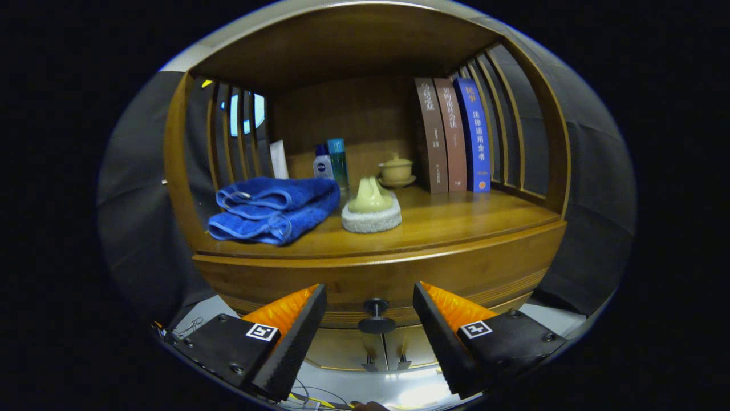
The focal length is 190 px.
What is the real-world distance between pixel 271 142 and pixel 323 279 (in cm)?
46.7

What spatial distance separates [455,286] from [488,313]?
3.58 inches

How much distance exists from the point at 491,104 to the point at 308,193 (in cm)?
39.3

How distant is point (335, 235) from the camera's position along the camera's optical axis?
211 millimetres

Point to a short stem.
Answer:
(376, 319)

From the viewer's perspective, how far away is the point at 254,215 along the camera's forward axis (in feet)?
0.692

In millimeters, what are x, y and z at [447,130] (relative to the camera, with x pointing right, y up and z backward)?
(144, 174, -290)

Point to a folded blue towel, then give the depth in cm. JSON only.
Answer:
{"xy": [274, 208], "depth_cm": 21.9}

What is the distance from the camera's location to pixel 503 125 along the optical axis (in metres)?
0.242

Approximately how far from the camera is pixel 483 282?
0.161 m

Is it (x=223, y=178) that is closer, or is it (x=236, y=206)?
(x=236, y=206)

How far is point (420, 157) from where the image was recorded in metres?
0.392

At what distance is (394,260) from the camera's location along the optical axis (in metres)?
0.155

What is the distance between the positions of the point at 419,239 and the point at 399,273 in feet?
0.145

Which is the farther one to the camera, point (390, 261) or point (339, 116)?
point (339, 116)

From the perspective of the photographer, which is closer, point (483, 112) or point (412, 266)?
point (412, 266)

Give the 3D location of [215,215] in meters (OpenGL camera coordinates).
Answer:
(-0.237, -0.004, -0.216)

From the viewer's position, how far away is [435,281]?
0.523ft

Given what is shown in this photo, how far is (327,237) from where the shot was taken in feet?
0.678
